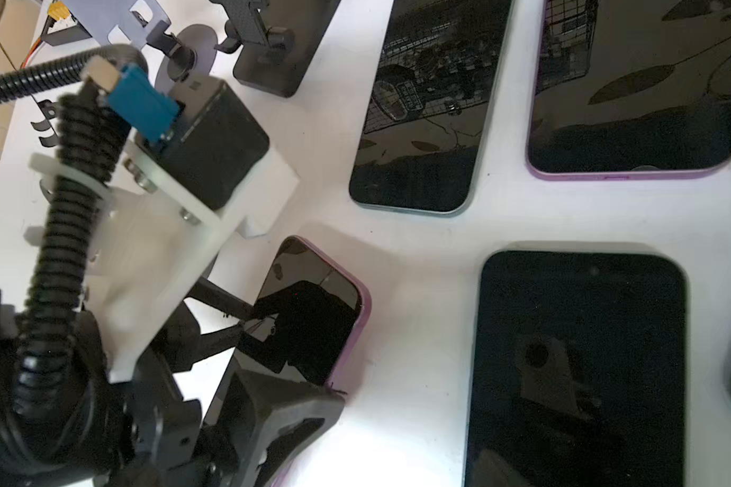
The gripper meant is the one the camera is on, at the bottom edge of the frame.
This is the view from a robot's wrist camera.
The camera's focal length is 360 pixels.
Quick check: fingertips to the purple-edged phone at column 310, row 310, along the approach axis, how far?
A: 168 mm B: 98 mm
B: 98 mm
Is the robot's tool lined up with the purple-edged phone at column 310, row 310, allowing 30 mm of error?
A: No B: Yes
B: Yes
